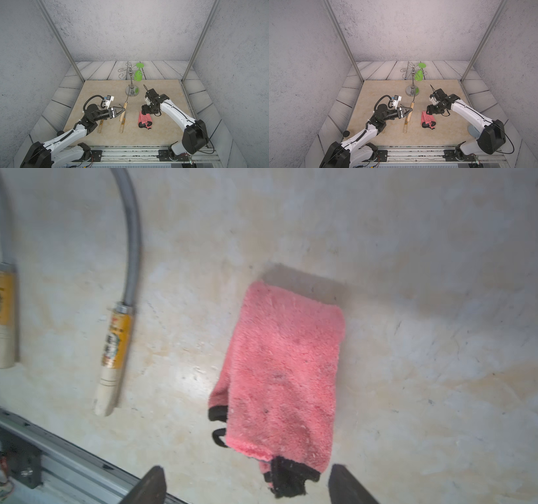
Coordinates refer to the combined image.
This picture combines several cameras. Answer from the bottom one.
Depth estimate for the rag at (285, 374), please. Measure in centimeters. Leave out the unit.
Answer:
16.4
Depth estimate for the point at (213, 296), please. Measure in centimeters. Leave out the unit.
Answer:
21.4
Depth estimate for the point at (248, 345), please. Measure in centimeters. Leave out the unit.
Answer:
16.5
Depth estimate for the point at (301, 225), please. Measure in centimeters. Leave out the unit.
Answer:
19.0
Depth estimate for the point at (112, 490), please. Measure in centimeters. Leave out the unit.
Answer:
28.3
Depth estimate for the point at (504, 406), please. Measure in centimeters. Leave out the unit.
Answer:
18.7
